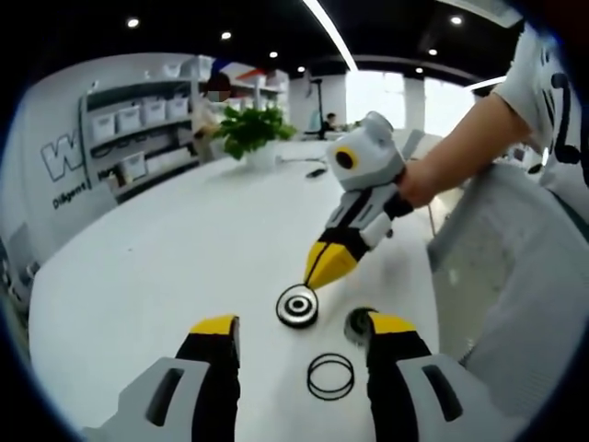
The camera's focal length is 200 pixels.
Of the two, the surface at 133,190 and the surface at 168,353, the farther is the surface at 133,190.
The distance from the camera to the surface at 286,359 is 0.162m.
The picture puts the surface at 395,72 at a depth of 3.393m.
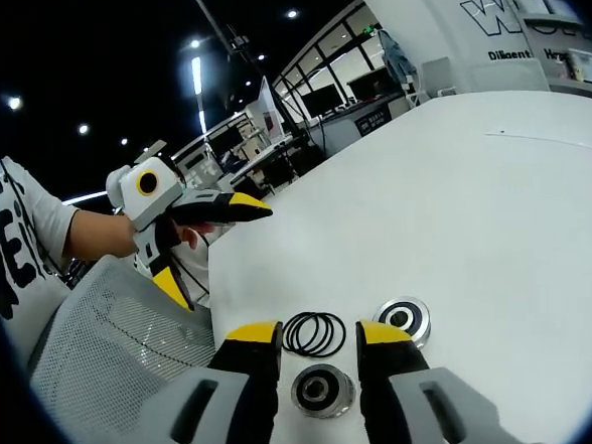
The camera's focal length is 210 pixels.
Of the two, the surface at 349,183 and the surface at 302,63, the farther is the surface at 302,63.
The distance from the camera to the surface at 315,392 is 0.107m.
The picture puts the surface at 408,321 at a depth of 0.115m.
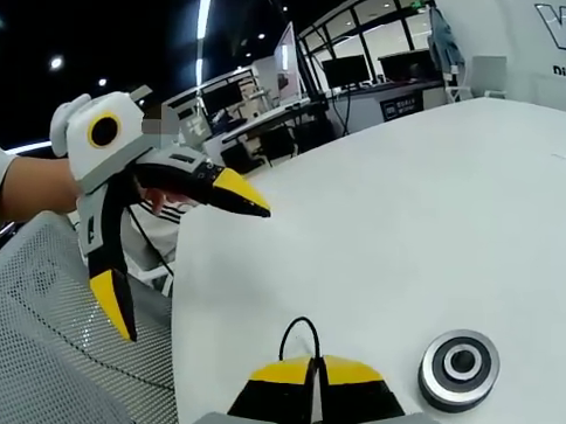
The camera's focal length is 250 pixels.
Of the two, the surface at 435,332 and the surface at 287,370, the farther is the surface at 435,332.
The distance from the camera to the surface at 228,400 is 0.124m.
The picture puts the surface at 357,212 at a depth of 0.267m.
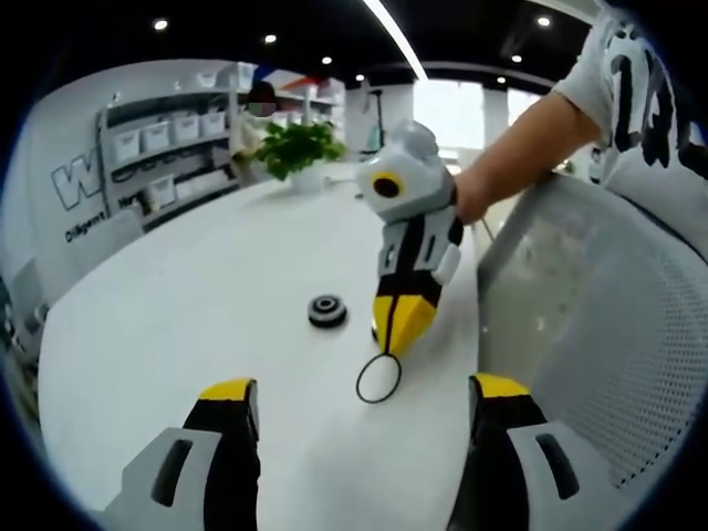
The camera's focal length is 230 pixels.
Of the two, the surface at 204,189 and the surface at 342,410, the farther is the surface at 204,189.
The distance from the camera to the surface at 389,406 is 0.170m.
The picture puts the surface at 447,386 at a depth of 0.181m.
